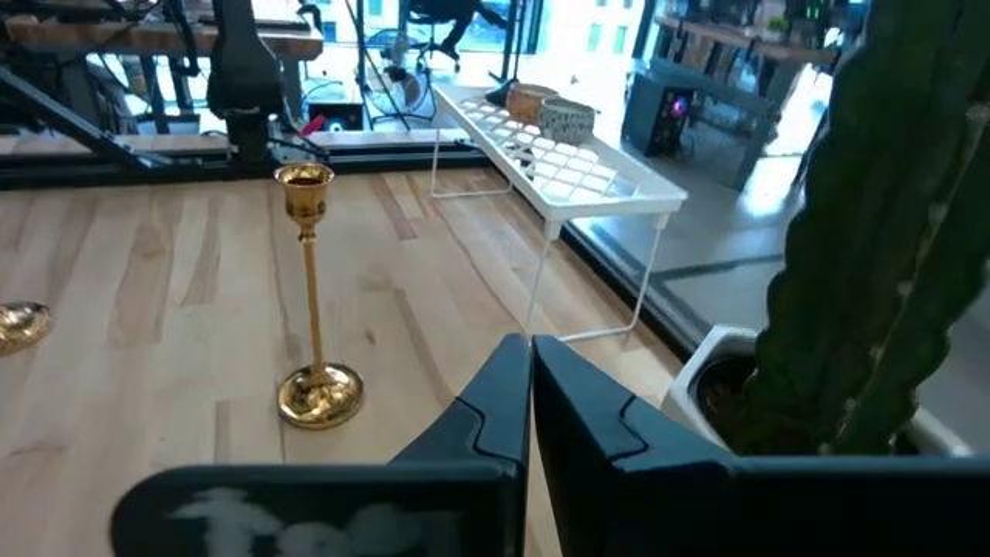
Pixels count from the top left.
### How far left or right of the fingertips is the tall gold stemmed holder located at <320, 393>? Report lengths in cm. Roughly is fine. Reply in plain English.
Maybe 14 cm left.

### Would the gripper still be short of the tall gold stemmed holder located at <320, 393> after advancing 10 cm in the direction it points? Reply YES or NO.
YES

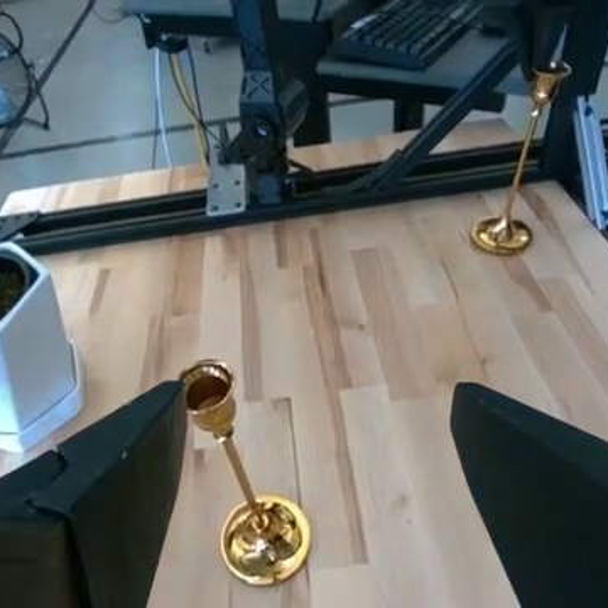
### Would the gripper still be short of the gold stemmed holder located at <264, 531> after advancing 40 cm in the direction it points? Reply YES or NO.
NO

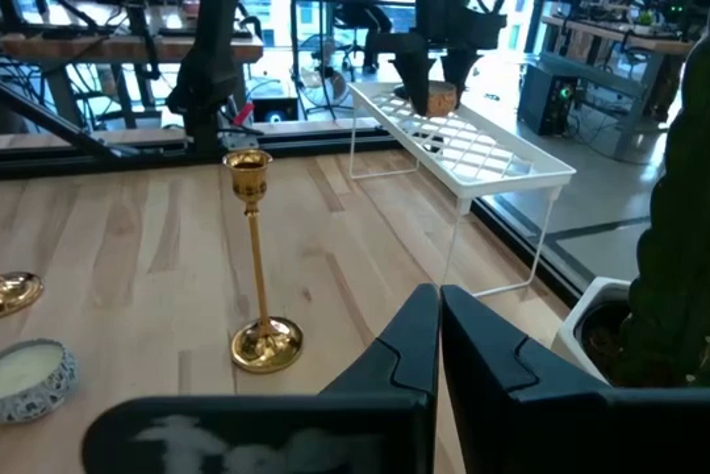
### Would the gripper still be short of the gold holder located at <267, 342> after advancing 10 cm in the direction it points? Reply YES or NO.
YES

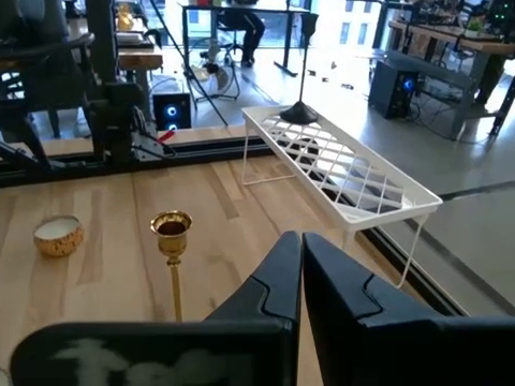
### Would the gripper still be short of the gold holder located at <171, 224> after advancing 40 cm in the direction it points? Reply YES or NO.
NO

